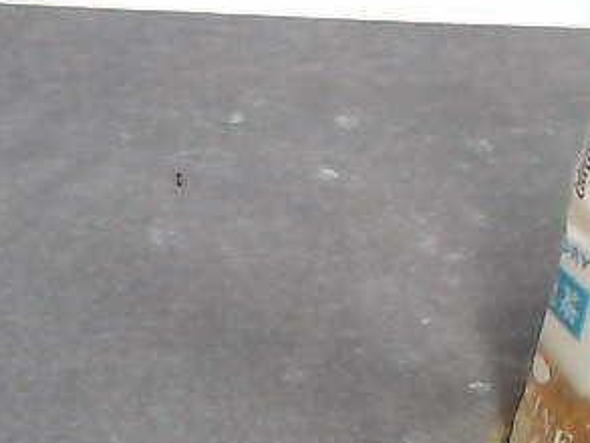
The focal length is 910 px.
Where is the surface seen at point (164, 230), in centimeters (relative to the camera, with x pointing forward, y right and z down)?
(41.8, -5.9, 0.4)

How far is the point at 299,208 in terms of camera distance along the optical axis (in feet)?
1.46

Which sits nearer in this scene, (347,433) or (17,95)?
(347,433)

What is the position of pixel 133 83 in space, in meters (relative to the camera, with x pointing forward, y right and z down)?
(0.576, -0.098, -0.084)

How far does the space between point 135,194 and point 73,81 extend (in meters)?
0.16

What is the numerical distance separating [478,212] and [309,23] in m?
0.31

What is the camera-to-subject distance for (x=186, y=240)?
41.2 cm

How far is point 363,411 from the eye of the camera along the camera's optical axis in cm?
31.6

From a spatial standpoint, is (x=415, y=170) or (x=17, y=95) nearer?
(x=415, y=170)

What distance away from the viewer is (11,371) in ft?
1.07

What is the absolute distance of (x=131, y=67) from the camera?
0.60 m

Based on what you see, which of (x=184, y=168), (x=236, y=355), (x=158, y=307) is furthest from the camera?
(x=184, y=168)

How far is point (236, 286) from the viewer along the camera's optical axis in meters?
0.38

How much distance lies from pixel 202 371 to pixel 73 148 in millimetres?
200

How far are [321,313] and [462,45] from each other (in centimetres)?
37.0

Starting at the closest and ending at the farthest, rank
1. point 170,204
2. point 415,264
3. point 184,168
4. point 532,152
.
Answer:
point 415,264 → point 170,204 → point 184,168 → point 532,152

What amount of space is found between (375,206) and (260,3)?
1.020ft

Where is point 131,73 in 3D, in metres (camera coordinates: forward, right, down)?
(0.590, -0.102, -0.092)

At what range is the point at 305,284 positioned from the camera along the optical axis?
385 mm

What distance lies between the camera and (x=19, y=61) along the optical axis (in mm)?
598

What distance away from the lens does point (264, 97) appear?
0.57m

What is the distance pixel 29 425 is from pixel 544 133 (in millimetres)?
356

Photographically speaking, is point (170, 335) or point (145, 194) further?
point (145, 194)
